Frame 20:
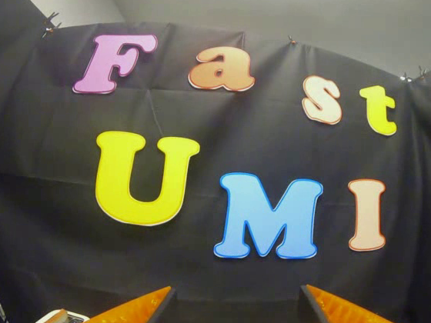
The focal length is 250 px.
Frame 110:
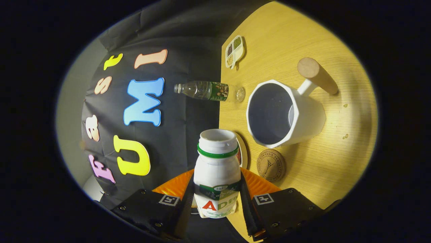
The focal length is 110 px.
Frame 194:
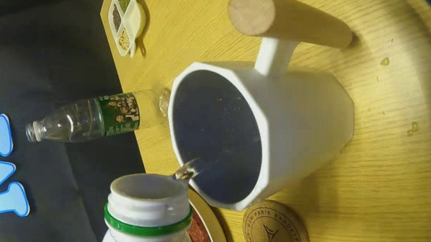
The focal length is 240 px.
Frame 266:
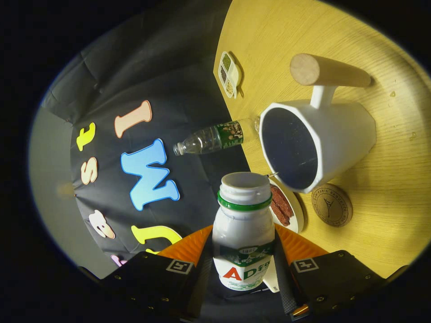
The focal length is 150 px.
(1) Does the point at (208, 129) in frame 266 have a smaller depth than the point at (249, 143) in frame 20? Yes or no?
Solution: Yes.
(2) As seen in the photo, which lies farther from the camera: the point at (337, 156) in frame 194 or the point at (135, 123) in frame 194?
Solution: The point at (135, 123) in frame 194.
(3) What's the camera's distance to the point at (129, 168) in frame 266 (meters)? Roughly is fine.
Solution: Approx. 0.73 meters.
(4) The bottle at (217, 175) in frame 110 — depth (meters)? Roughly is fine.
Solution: Approx. 0.10 meters.
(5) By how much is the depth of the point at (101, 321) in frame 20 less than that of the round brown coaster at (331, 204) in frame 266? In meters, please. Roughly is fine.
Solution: 0.09 meters.
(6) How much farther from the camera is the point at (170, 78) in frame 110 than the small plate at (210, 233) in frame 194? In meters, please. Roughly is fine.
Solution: 0.35 meters.
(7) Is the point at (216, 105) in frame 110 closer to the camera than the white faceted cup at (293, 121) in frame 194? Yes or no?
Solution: No.
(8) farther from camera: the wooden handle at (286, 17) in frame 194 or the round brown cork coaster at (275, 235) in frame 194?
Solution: The round brown cork coaster.
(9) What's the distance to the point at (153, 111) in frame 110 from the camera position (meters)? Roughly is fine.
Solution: Approx. 0.60 meters.
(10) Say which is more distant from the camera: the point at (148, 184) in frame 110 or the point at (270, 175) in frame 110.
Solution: The point at (148, 184) in frame 110.
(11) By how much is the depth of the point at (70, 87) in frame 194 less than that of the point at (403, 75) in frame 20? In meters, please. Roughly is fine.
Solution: 0.40 meters.
